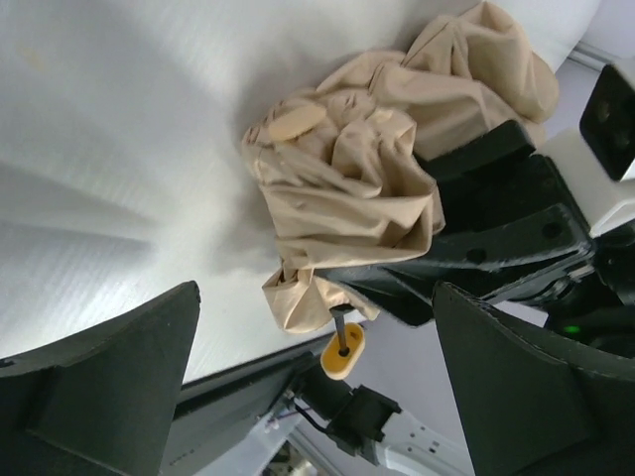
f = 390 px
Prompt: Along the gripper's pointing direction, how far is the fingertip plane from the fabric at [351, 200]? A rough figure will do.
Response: The forward distance from the fingertips along the gripper's axis to the fabric at [351, 200] is 1 inch.

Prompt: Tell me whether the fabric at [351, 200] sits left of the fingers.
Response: nope

